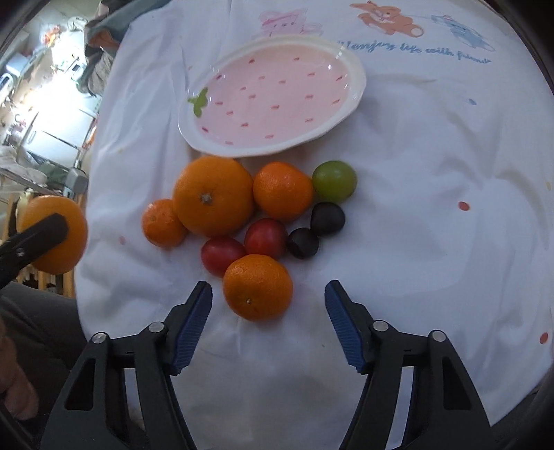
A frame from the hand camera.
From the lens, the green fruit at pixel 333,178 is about 5.4 inches away.
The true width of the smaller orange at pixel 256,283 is 1.7 inches.
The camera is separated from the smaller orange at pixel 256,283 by 4.7 inches.
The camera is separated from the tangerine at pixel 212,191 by 5.3 inches.
